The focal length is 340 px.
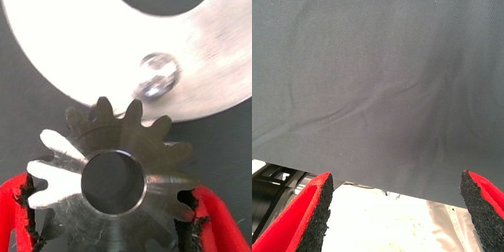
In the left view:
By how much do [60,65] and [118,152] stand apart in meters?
0.07

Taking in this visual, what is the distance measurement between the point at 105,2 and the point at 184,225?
9.3 centimetres

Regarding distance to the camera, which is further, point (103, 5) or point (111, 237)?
point (103, 5)

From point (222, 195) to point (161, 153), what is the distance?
2.91 inches

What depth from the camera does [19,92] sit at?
138 mm

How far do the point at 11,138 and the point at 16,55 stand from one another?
36 millimetres

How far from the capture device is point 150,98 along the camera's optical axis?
140 mm

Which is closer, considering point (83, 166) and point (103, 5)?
point (83, 166)

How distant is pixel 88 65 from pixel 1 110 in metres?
0.04

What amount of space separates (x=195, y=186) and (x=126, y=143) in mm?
19

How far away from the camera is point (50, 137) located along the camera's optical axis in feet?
0.27

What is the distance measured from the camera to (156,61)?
13.8 cm

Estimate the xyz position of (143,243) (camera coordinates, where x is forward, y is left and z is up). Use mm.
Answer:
(81, -4, -27)

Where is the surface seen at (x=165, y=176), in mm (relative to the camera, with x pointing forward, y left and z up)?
(83, -9, -12)

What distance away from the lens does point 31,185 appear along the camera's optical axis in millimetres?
84

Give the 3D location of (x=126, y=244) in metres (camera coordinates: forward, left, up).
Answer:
(0.080, 0.000, -0.027)

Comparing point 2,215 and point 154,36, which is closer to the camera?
point 2,215

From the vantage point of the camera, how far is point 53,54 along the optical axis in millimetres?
134

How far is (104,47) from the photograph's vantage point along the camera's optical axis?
5.39 inches

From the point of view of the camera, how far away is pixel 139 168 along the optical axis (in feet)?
0.27

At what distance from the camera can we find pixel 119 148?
0.08m
